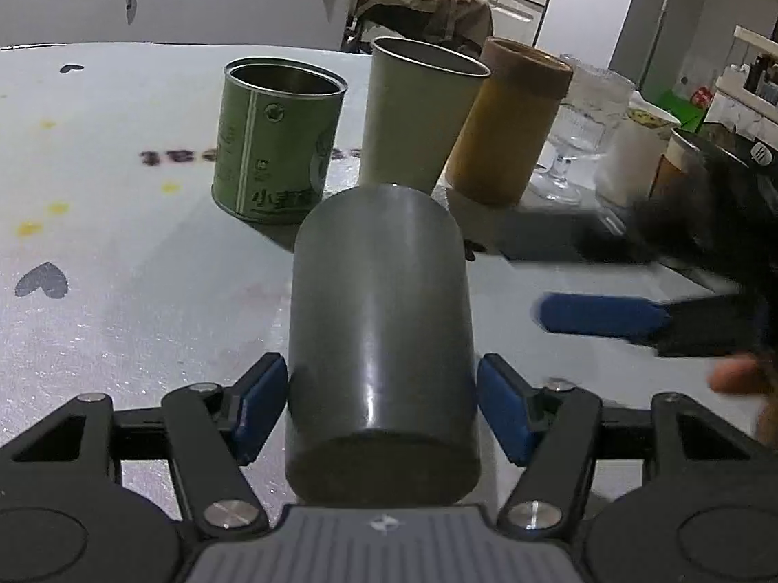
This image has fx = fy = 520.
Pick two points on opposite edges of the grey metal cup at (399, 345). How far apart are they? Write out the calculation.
True size ≈ 5.0 cm
Edges: (289, 345), (472, 345)
Size in the image = 472 - 289 = 183 px
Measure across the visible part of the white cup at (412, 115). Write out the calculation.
True size ≈ 6.8 cm
Edges: (366, 109), (464, 122)
Size in the image = √((464 - 366)² + (122 - 109)²) = 99 px
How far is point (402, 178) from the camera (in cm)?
36.2
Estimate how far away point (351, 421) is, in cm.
11.4
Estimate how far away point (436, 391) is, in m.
0.121
